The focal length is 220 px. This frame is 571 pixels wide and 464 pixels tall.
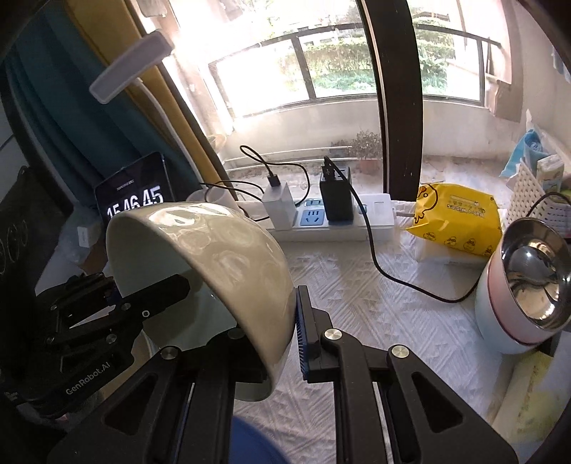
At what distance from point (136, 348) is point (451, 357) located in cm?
43.0

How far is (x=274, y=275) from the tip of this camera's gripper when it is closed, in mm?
42

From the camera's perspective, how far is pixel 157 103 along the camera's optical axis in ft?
0.786

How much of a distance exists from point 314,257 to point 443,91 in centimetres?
186.1

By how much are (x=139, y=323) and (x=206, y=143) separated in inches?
14.06

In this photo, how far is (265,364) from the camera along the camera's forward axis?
6.8 centimetres

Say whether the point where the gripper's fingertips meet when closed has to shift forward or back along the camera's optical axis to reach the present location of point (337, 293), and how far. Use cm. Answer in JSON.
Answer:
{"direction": "forward", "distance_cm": 12.7}

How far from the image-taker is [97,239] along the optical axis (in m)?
0.409

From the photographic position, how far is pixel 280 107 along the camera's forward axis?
5.205 feet

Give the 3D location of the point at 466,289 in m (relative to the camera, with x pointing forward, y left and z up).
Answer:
(0.192, -0.225, -0.068)

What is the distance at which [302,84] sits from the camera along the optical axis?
55.30 inches

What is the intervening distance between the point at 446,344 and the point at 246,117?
1.999 meters

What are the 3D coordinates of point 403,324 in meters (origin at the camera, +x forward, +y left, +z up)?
(0.203, -0.134, -0.101)

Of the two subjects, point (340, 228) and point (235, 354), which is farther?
point (340, 228)

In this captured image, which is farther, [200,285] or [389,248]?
[389,248]

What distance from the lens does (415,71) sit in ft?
0.705

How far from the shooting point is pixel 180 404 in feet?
0.174

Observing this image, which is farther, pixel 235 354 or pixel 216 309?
pixel 216 309

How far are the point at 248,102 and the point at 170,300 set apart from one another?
1.910 meters

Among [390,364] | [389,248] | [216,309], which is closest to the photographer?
[390,364]

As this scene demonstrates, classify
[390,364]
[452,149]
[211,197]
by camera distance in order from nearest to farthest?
[390,364] → [211,197] → [452,149]

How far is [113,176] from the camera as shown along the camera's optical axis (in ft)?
1.254

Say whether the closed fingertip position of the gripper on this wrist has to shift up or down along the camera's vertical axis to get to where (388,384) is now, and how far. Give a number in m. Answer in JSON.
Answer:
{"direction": "down", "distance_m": 0.019}

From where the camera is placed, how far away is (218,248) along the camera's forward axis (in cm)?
7.4

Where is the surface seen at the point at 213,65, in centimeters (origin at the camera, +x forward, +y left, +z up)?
(137.7, 58.0, 141.3)

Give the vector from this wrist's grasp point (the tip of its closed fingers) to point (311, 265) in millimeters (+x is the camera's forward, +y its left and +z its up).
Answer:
(166, -38, -7)

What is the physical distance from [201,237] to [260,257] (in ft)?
0.089
